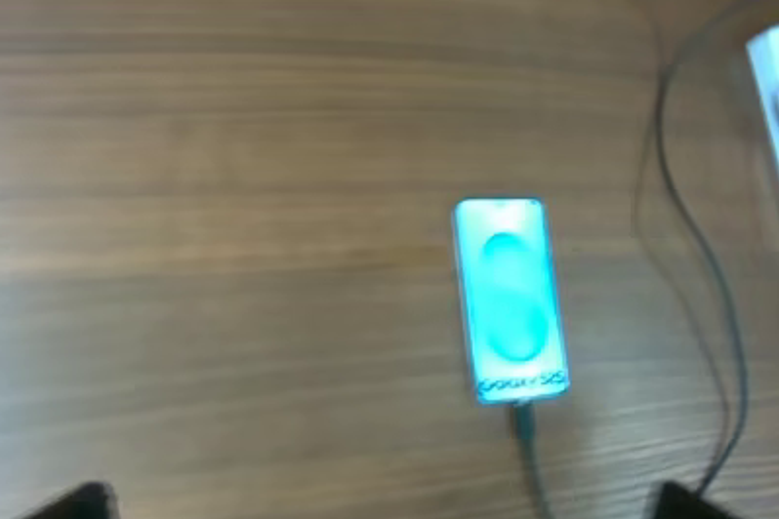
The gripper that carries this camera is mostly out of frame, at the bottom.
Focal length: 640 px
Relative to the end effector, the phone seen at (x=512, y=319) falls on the right.
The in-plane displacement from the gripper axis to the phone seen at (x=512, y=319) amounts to 0.090 meters right and 0.143 meters down.
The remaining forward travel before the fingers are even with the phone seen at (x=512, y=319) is 0.326 meters.
